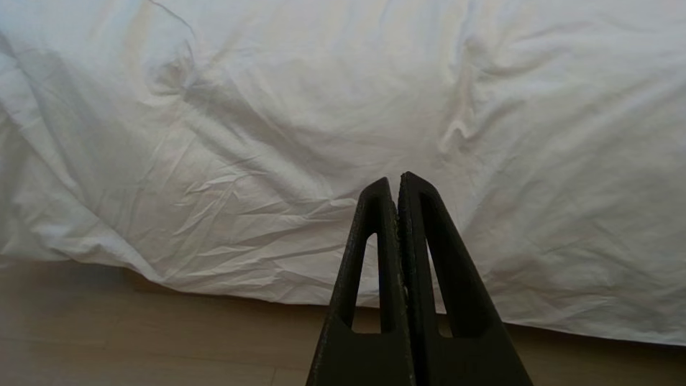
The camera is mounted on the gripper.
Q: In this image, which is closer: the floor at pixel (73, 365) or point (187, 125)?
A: point (187, 125)
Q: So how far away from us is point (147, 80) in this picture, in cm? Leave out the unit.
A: 53.4
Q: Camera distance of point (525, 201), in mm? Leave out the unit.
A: 473
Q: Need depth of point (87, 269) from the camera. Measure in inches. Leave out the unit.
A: 40.6
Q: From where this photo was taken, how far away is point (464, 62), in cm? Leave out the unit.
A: 46.3
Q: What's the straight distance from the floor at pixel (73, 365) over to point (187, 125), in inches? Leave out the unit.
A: 23.6
